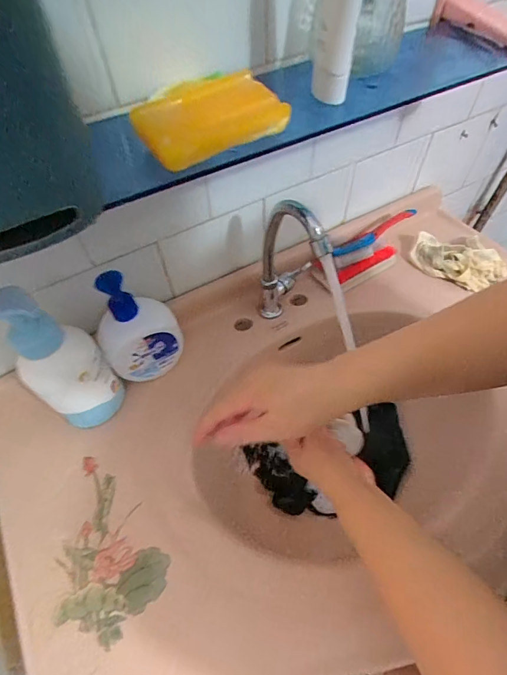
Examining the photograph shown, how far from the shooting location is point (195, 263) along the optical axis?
20.21 inches

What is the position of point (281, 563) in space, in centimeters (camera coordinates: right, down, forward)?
(2.8, 22.8, 38.2)

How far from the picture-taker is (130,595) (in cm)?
37.5

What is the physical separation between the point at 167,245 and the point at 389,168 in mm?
389

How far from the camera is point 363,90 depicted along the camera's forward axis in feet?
1.118

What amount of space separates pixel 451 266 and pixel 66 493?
0.608 metres

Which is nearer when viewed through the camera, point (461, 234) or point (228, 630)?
point (228, 630)

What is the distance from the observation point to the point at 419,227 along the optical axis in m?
0.668

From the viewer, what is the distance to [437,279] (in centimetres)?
58.6

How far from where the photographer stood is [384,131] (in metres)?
0.490

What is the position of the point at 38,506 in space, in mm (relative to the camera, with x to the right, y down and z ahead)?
(-241, 190, 425)

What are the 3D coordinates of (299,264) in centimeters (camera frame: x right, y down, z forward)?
(7.0, -11.0, 57.2)

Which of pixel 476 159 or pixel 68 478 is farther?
pixel 476 159

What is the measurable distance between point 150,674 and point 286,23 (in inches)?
24.04

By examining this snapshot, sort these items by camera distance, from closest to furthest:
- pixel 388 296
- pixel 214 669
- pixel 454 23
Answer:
pixel 214 669 → pixel 454 23 → pixel 388 296

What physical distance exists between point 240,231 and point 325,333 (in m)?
0.188

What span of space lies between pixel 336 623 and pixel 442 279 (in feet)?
1.561

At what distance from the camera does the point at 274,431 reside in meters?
0.324

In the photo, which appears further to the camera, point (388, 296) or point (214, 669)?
point (388, 296)

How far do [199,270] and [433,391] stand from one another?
1.086 feet

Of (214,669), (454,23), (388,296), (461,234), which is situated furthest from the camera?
(461,234)

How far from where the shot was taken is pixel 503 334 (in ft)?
1.049

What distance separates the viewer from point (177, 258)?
48.9 cm
